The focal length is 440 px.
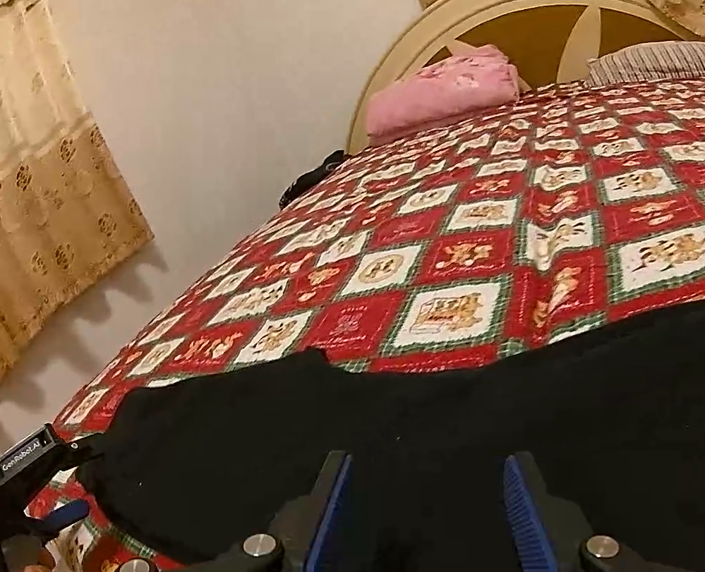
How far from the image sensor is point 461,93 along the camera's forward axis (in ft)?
4.45

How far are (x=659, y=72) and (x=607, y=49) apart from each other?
1.231ft

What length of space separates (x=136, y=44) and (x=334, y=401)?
84.26 inches

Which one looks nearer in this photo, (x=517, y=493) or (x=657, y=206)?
(x=517, y=493)

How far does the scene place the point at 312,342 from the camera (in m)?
0.38

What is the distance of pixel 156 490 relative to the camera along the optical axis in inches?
10.30

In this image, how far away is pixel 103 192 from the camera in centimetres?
143.1

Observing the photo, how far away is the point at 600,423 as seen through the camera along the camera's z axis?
13.7 centimetres

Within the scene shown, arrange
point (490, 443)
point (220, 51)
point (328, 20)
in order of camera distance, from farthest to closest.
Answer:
point (220, 51)
point (328, 20)
point (490, 443)

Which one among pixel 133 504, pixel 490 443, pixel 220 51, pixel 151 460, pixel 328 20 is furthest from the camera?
pixel 220 51

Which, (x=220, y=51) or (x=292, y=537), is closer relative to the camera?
(x=292, y=537)

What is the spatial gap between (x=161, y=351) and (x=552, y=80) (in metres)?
1.70

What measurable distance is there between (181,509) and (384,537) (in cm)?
15.2

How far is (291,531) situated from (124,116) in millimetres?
1978

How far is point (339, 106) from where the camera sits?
6.583 feet

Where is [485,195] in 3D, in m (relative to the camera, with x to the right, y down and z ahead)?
(0.161, -0.117, 0.515)

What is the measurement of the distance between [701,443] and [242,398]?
28.4 centimetres

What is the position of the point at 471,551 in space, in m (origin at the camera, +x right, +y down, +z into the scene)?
(0.038, 0.090, 0.124)

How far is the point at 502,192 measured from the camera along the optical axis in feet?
1.66

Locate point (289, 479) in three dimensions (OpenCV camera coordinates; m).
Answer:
(-0.036, 0.099, 0.209)

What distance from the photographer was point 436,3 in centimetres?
155.8

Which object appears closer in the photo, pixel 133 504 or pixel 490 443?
pixel 490 443

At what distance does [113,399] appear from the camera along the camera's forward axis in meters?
0.51
